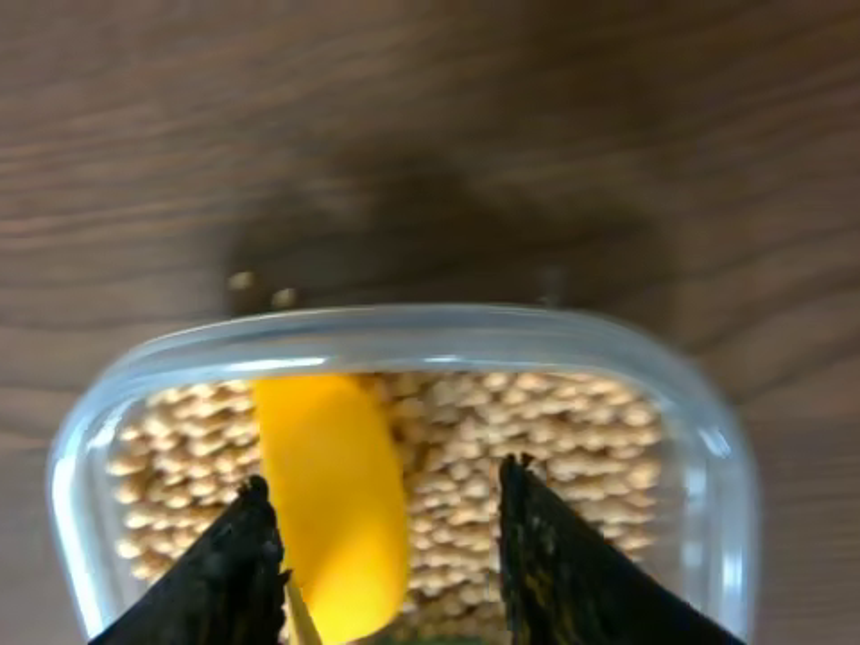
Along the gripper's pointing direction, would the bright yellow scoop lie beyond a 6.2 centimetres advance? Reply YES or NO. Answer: NO
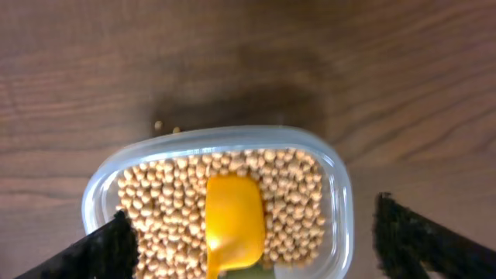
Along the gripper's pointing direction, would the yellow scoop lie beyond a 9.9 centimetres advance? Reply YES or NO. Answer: NO
